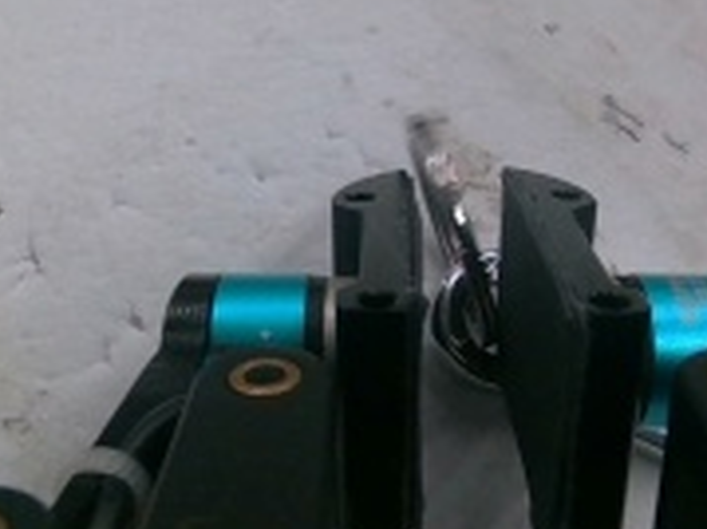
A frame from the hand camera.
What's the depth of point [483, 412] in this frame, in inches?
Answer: 4.0 in from the camera.
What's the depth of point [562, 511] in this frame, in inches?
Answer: 3.2 in from the camera.
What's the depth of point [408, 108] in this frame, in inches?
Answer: 5.3 in from the camera.
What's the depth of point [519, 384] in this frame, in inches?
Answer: 3.5 in from the camera.
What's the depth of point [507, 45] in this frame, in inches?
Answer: 5.7 in from the camera.
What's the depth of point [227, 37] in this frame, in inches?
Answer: 5.4 in from the camera.
